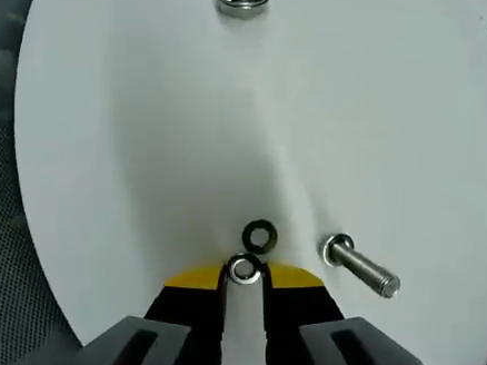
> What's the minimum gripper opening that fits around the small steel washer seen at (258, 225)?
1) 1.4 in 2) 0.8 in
2)
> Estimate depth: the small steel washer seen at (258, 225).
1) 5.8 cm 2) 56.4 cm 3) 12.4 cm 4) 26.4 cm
3)
